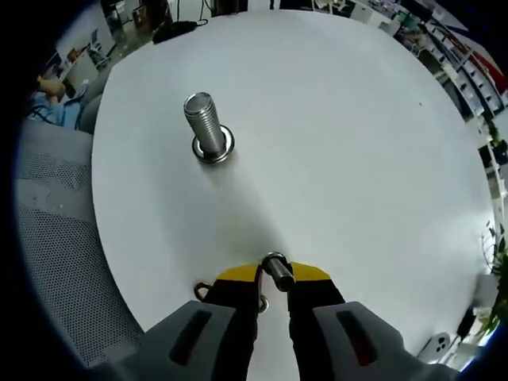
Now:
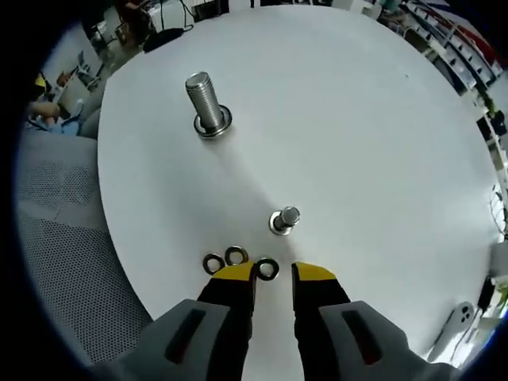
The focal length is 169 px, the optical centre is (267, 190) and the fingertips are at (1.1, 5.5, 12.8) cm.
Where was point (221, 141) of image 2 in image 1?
[221, 167]
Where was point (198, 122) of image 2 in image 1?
[196, 145]
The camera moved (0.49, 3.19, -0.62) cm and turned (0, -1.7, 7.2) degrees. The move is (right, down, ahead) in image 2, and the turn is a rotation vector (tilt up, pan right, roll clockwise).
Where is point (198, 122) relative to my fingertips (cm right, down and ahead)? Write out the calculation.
Same point in image 1: (196, 145)
Lens distortion: too large to triangulate
Depth ~ 14.5 cm
Right of the camera ~ -6.7 cm
Down from the camera ~ -6.7 cm
Offset = (right, down, depth) - fingertips = (-6.7, -6.7, 14.5) - (1.1, 5.5, 12.8) = (-7.8, -12.2, 1.7) cm
Is that point where the fingertips would close? no
